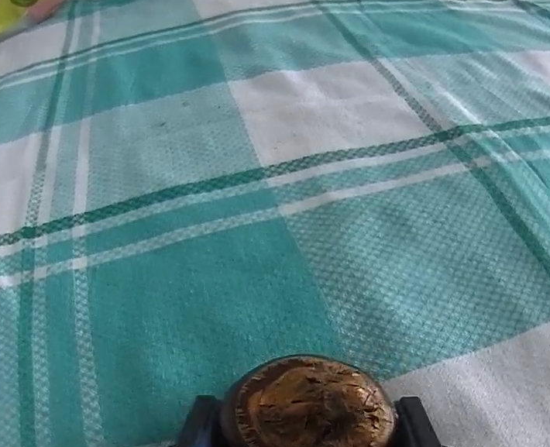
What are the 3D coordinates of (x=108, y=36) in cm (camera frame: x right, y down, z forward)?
(-11.8, -13.4, 30.7)

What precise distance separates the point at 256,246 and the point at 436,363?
2.78 inches

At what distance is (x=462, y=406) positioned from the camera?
117 mm

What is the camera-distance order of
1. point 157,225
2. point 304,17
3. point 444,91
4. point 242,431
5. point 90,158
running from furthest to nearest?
point 304,17 > point 444,91 > point 90,158 > point 157,225 > point 242,431

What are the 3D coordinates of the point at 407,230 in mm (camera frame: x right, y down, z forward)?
(46, 2, 163)

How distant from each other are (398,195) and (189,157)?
0.087m

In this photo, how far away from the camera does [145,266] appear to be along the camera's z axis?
159mm

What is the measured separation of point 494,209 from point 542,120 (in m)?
0.082

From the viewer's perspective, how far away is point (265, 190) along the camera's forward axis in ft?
0.597

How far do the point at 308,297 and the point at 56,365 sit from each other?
0.083 metres

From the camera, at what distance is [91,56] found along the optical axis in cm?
28.5

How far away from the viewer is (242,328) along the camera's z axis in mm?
140

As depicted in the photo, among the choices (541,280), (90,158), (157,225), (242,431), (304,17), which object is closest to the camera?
(242,431)

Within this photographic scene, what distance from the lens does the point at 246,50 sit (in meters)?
0.266

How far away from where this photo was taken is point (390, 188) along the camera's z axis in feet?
0.584

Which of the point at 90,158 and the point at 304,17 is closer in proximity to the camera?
the point at 90,158

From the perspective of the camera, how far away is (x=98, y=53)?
0.288 meters

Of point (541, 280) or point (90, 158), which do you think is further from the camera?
point (90, 158)

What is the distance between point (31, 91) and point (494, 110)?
263mm

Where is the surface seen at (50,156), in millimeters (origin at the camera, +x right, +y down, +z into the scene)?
(-107, -35, 211)

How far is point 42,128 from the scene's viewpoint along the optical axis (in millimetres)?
229

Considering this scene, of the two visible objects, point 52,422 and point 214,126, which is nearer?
point 52,422

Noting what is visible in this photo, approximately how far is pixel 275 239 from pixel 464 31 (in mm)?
222
